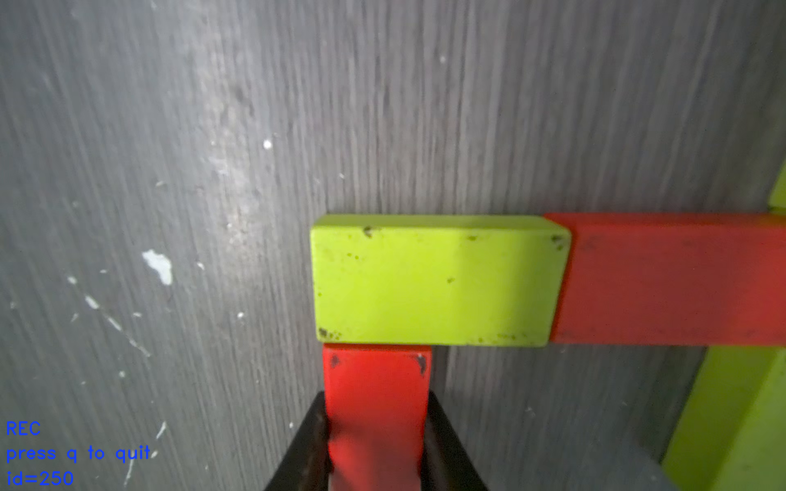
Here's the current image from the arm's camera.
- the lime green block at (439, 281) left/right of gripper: right
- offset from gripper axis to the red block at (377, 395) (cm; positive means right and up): (-0.1, 2.2)
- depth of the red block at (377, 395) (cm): 7.3
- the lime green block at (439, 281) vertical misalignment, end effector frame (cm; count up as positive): 5.3
